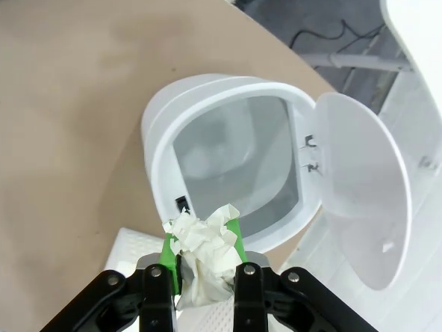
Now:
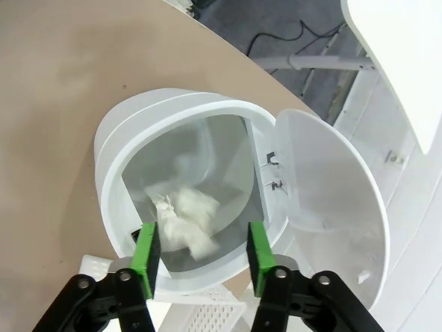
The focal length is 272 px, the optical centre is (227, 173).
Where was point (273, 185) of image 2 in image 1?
[309, 166]
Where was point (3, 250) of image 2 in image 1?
[41, 218]
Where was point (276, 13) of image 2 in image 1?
[318, 11]
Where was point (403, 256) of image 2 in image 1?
[430, 263]
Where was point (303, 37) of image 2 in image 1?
[344, 37]
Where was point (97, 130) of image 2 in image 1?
[145, 109]
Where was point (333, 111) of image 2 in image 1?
hidden
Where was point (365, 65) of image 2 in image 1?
[404, 66]
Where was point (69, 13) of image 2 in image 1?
out of view
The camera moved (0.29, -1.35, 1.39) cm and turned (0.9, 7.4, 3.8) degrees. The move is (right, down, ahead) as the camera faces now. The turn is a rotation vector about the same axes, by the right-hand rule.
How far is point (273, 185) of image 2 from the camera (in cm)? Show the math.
Match in image 1: (309, 166)
Lens distortion: small
Without the rotation = (309, 166) rotated by (-0.9, -7.4, -3.8) degrees = (271, 166)
Disparity in y = 166 - 185 = -19 px
Pixels from centre = 166 - 173 = -7 px
Depth = (focal length · move down - pixels from centre · move ahead) / disparity = (272 · (-1.35) - (-7) · 1.39) / (-19) = (-367.2 - (-9.73)) / (-19) = -357.47 / (-19) = 18.8 cm
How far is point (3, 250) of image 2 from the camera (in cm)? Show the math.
Match in image 1: (41, 218)
Lens distortion: too large to triangulate
Estimated depth ≈ 21.9 cm
